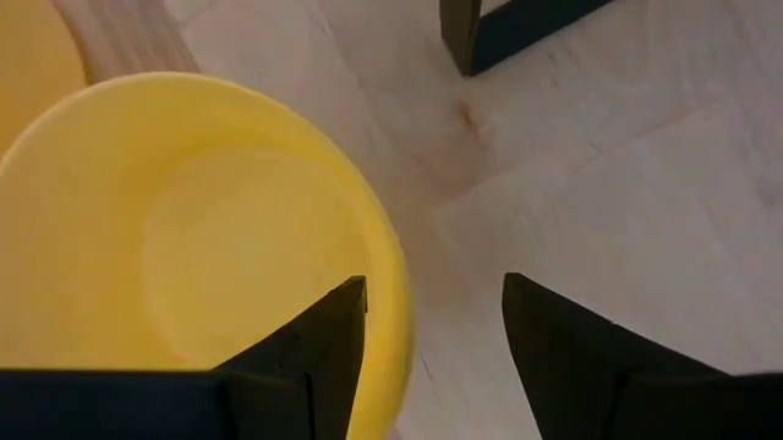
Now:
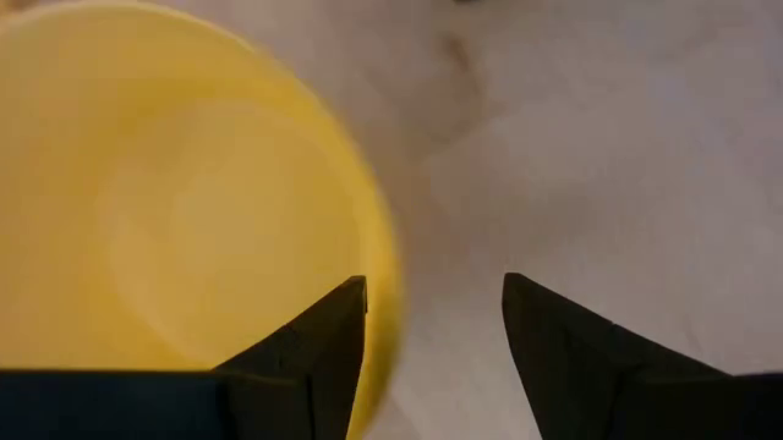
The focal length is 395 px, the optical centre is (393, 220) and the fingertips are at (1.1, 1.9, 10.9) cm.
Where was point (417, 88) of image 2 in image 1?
[430, 145]
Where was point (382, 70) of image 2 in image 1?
[398, 128]
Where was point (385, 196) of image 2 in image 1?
[393, 225]
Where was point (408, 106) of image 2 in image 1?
[421, 160]
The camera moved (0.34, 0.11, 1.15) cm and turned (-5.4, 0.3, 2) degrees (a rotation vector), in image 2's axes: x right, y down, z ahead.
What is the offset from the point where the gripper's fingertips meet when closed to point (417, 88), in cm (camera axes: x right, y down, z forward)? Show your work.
Same point in image 1: (430, 145)
Lens distortion: small, but the point shifts too little to triangulate reliably
Depth ≈ 11.0 cm
Right of the camera = (x - centre x) * depth / focal length = (417 - 393) * 11.0 / 395 = 0.7 cm
Down from the camera = (y - centre y) * depth / focal length = (88 - 220) * 11.0 / 395 = -3.7 cm
From the fingertips = (right, down, depth) - fingertips = (0.7, -3.7, 11.0) - (1.1, 1.9, 10.9) = (-0.4, -5.6, 0.1) cm
If I closed now, would that point be between the fingertips? no
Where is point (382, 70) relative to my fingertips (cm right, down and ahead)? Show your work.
Same point in image 1: (398, 128)
Lens distortion: small
With the camera's turn undone = (398, 128) rotated by (5.4, -0.3, -2) degrees = (392, 88)
Disparity in y = 88 - 70 = 18 px
Pixels from centre = 88 - 220 = -132 px
Depth = (focal length * move down - pixels from centre * move ahead) / disparity = (395 * 0.11 - (-132) * 1.15) / 18 = (43.45 - (-151.8)) / 18 = 195.25 / 18 = 10.8 cm
Right of the camera = (x - centre x) * depth / focal length = (382 - 393) * 10.8 / 395 = -0.3 cm
Down from the camera = (y - centre y) * depth / focal length = (70 - 220) * 10.8 / 395 = -4.1 cm
From the fingertips = (right, down, depth) - fingertips = (-0.3, -4.1, 10.8) - (1.1, 1.9, 10.9) = (-1.4, -6.0, -0.1) cm
If I closed now, would that point be between the fingertips? no
